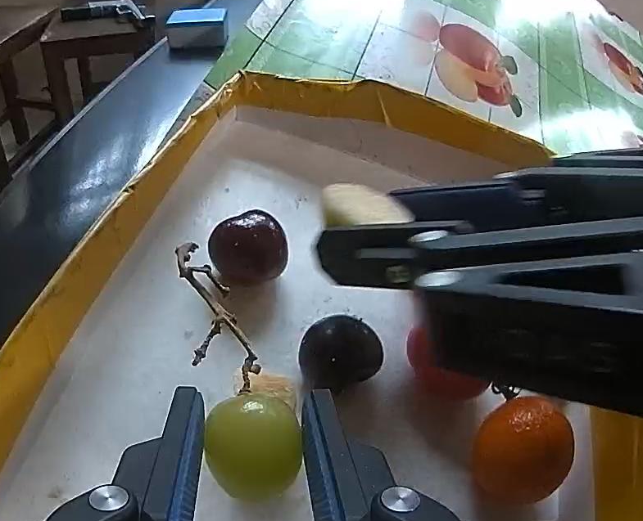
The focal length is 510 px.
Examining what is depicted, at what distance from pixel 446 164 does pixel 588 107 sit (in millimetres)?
236

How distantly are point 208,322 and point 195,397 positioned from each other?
2.75 inches

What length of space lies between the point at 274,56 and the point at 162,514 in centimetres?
27.9

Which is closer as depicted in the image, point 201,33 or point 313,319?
point 313,319

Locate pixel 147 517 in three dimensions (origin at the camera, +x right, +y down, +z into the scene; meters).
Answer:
(-0.027, 0.042, 0.071)

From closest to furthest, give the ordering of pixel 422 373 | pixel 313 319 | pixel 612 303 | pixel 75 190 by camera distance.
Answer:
1. pixel 612 303
2. pixel 422 373
3. pixel 313 319
4. pixel 75 190

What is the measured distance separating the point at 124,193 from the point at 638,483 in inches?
7.84

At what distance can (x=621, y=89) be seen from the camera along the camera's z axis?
1.447 feet

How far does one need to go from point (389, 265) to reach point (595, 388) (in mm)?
70

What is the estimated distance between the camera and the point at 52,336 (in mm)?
134

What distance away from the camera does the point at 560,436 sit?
0.14 metres

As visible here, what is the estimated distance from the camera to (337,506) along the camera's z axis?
0.08 m

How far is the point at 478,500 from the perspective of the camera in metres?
0.15

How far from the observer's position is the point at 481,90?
33.4cm

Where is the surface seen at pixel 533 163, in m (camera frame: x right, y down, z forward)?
(0.108, -0.049, 0.235)

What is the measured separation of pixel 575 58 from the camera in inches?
16.88

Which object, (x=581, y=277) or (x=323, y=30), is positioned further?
(x=323, y=30)

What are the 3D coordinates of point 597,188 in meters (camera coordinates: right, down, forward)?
(0.086, -0.023, 0.138)

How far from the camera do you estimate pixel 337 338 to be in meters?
0.16

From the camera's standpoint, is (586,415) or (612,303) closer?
(612,303)

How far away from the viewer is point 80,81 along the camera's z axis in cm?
127.4

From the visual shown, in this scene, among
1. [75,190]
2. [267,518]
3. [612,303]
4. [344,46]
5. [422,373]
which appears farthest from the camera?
[344,46]

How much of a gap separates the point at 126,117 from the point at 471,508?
261mm
